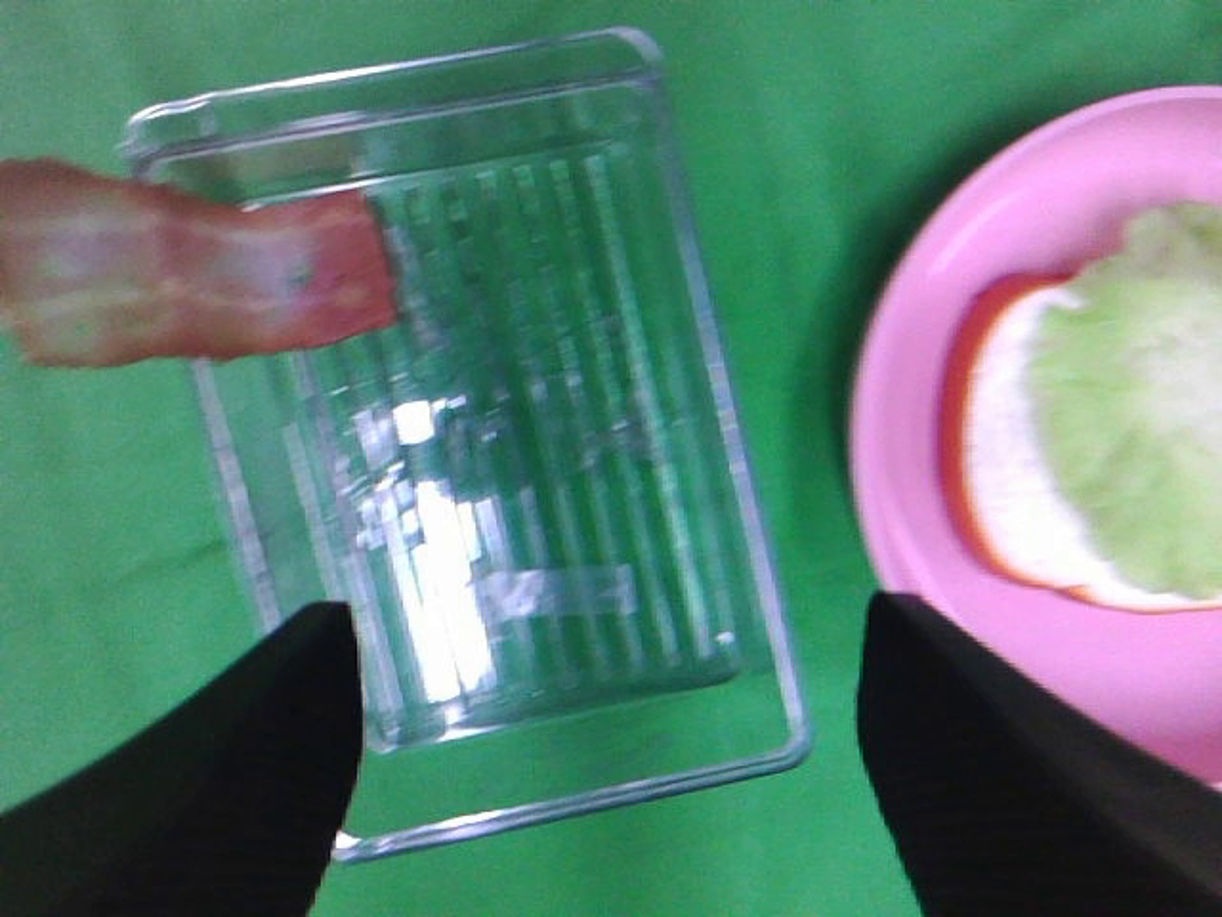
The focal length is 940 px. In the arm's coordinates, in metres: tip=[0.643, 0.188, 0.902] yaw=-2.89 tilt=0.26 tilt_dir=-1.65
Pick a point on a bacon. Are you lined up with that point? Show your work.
Bacon: pixel (121, 272)
Spot straight below the gripper: (548, 455)
Offset right in the picture ~ -0.096 m
Offset up in the picture ~ 0.051 m
Picture right, in the arm's axes = (cos(yaw), sin(yaw)) = (cos(-2.89), sin(-2.89)) = (-0.969, -0.249)
Picture up, in the arm's axes = (-sin(yaw), cos(yaw)) = (0.249, -0.969)
Move = offset right * picture right + offset up * picture up = -0.096 * (-0.969, -0.249) + 0.051 * (0.249, -0.969) = (0.106, -0.026) m
Target = tip + move = (0.643, 0.188) + (0.106, -0.026) = (0.749, 0.162) m
Length of the move = sqrt(0.106**2 + (-0.026)**2) = 0.109 m
Lined up (within 0.02 m)? 0.109 >= 0.02, so no
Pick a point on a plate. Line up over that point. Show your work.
Plate: pixel (1051, 201)
Spot straight below the gripper: (548, 455)
Offset right in the picture ~ 0.151 m
Offset up in the picture ~ 0.080 m
Picture right, in the arm's axes = (cos(yaw), sin(yaw)) = (cos(-2.89), sin(-2.89)) = (-0.969, -0.249)
Picture up, in the arm's axes = (-sin(yaw), cos(yaw)) = (0.249, -0.969)
Move = offset right * picture right + offset up * picture up = 0.151 * (-0.969, -0.249) + 0.080 * (0.249, -0.969) = (-0.126, -0.115) m
Target = tip + move = (0.643, 0.188) + (-0.126, -0.115) = (0.517, 0.073) m
Length of the move = sqrt((-0.126)**2 + (-0.115)**2) = 0.171 m
Lined up before moving (within 0.02 m)? 0.171 >= 0.02, so no
